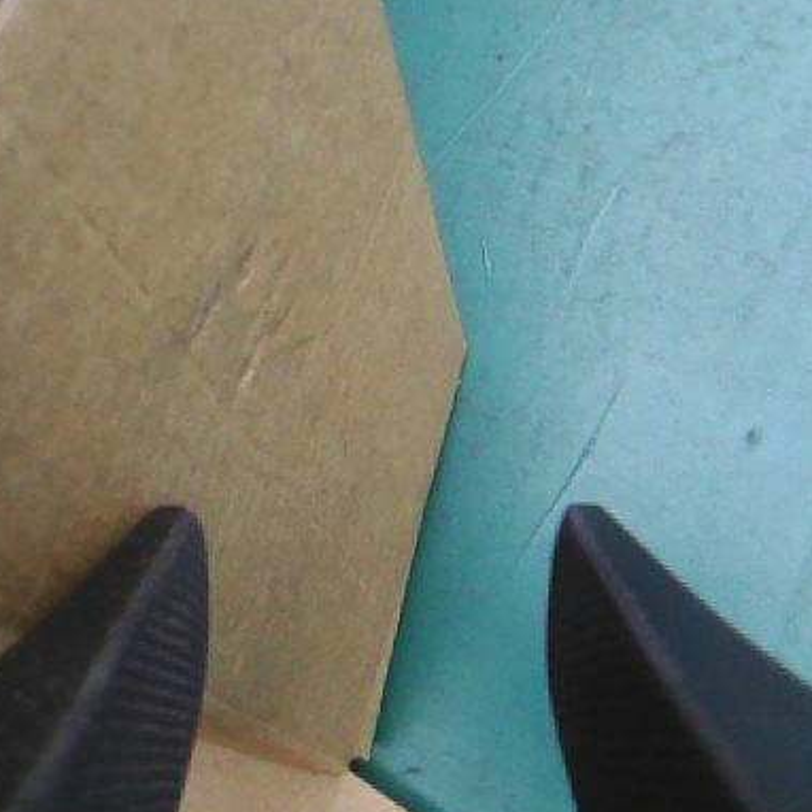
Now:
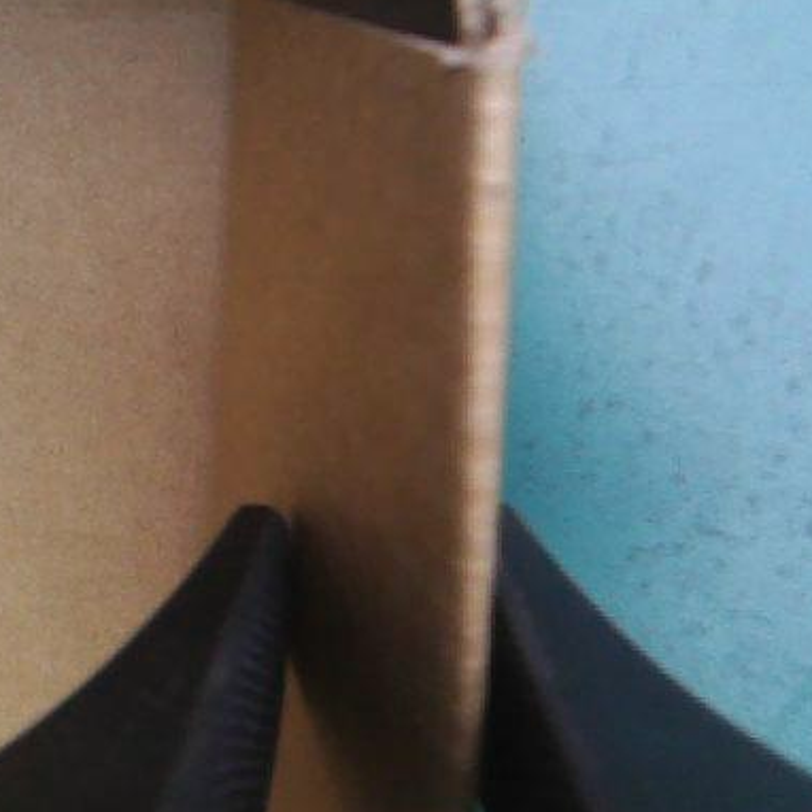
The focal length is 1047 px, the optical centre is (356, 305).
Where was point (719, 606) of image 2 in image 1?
[773, 99]
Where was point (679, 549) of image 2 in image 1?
[738, 59]
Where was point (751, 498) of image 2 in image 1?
[798, 16]
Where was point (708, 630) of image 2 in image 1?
[764, 118]
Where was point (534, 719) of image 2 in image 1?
on the gripper
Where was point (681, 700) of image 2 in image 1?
on the gripper
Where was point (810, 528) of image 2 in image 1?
out of view
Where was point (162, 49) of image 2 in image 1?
out of view
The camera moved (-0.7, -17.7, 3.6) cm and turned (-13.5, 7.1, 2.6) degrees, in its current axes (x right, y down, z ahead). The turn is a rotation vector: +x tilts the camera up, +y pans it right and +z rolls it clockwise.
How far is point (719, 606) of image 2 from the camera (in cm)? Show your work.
Match in image 1: (773, 99)
Lens distortion: small
Without the rotation = (773, 99) rotated by (13.5, -7.1, -2.6) degrees = (639, -177)
Disparity in y = -177 - 606 = -783 px
Pixels from centre = -177 - 305 = -482 px
Depth = (focal length · move down - pixels from centre · move ahead) / disparity = (1047 · (-17.7) - (-482) · 3.6) / (-783) = (-18531.9 - (-1735.2)) / (-783) = -16796.7 / (-783) = 21.5 cm
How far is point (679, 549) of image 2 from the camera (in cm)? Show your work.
Match in image 1: (738, 59)
Lens distortion: small
Without the rotation = (738, 59) rotated by (13.5, -7.1, -2.6) degrees = (605, -223)
Disparity in y = -223 - 549 = -772 px
Pixels from centre = -223 - 305 = -528 px
Depth = (focal length · move down - pixels from centre · move ahead) / disparity = (1047 · (-17.7) - (-528) · 3.6) / (-772) = (-18531.9 - (-1900.8)) / (-772) = -16631.1 / (-772) = 21.5 cm
